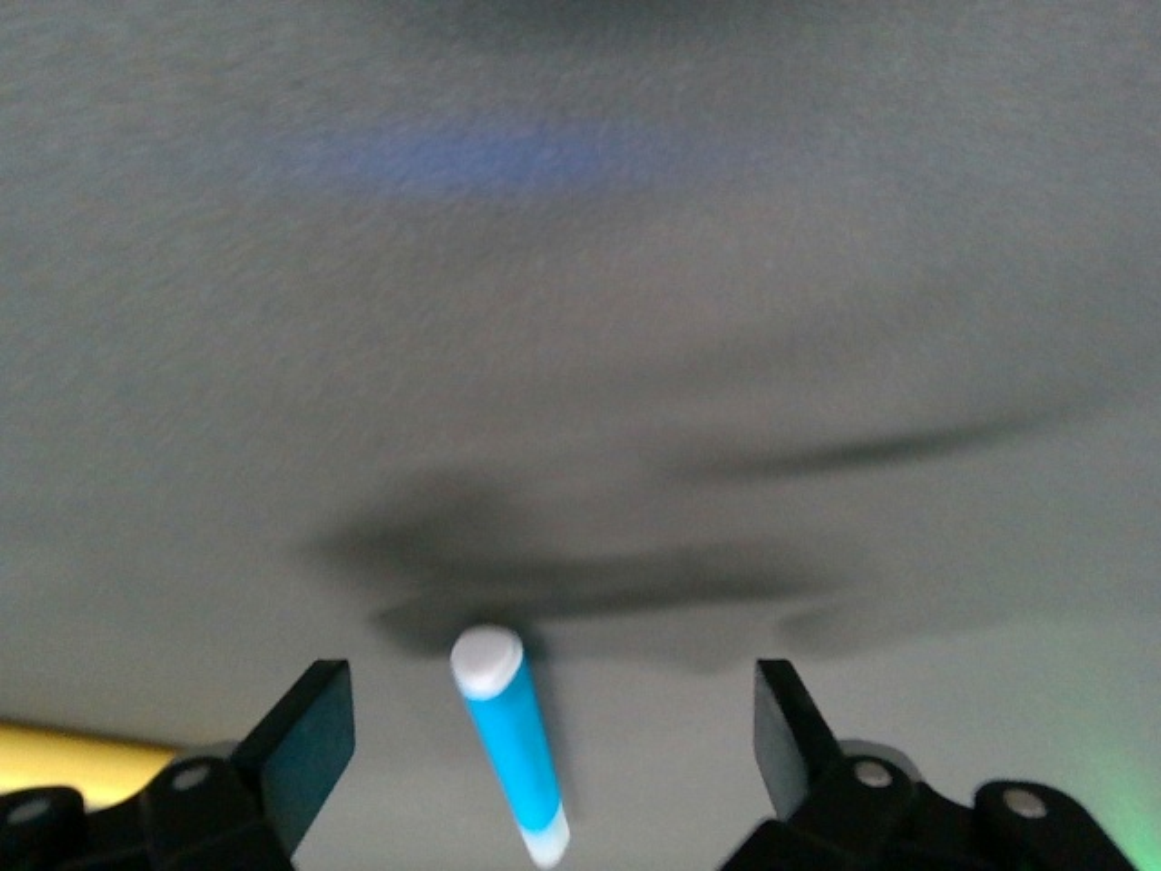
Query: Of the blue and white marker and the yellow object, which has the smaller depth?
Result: The blue and white marker
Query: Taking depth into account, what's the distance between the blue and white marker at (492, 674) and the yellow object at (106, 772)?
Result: Approximately 13.3 centimetres
